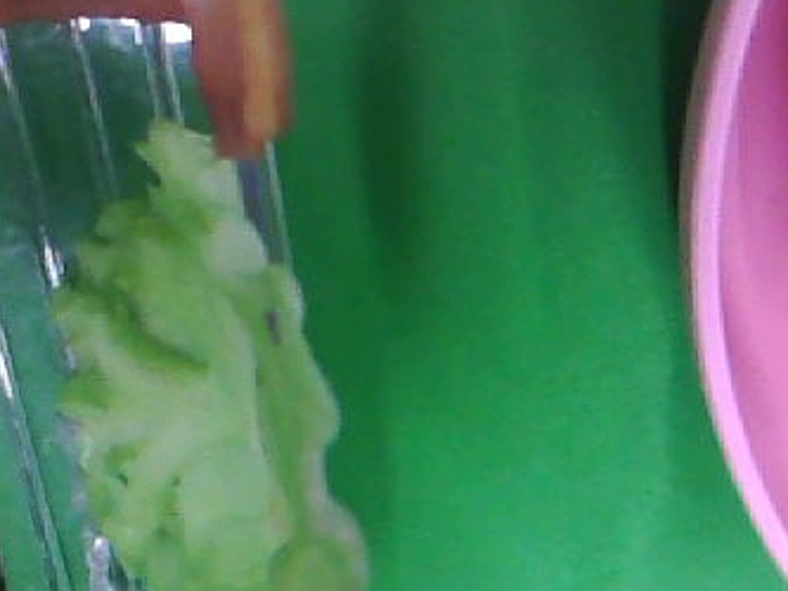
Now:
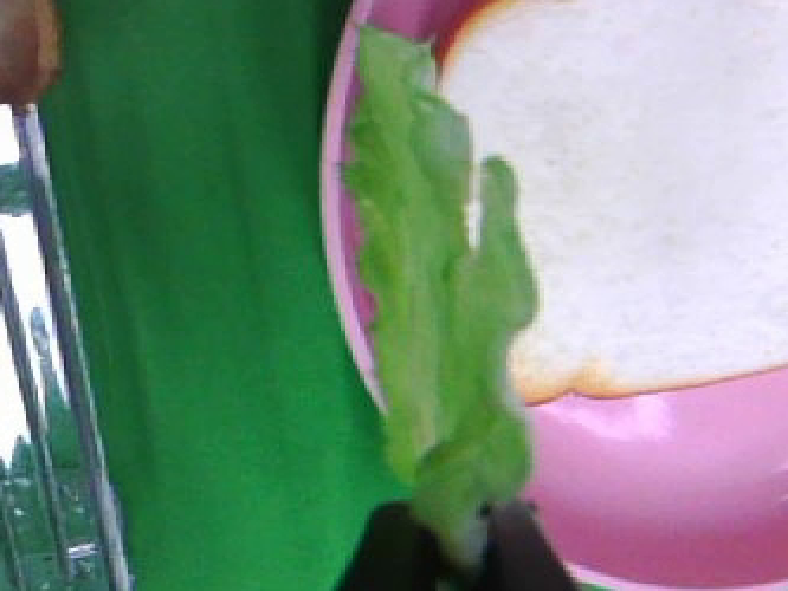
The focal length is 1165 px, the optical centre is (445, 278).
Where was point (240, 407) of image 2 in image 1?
[511, 450]
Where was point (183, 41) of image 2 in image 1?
out of view
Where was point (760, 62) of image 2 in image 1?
out of view
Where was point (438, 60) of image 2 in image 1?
out of view
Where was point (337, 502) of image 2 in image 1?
[633, 577]
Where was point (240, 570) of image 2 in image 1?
out of view
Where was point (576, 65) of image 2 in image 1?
out of view
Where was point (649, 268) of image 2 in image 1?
out of view
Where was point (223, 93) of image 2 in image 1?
[524, 1]
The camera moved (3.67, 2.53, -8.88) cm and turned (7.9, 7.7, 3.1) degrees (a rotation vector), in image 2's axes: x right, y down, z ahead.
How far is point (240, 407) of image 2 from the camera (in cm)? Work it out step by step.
In image 1: (511, 450)
Lens distortion: small
With the camera's turn undone = (511, 450) rotated by (-7.9, -7.7, -3.1) degrees = (368, 619)
Shift in y = 619 - 407 = 212 px
Pixels from centre = 619 - 278 = 341 px
Depth = (focal length · move down - pixels from centre · move ahead) / shift = (1165 · 2.53 - 341 · (-8.88)) / 212 = (2947.45 - (-3028.08)) / 212 = 5975.53 / 212 = 28.2 cm
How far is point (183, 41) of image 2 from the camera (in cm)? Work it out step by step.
In image 1: out of view, so can't triangulate
Depth by eye ≈ 26.0 cm
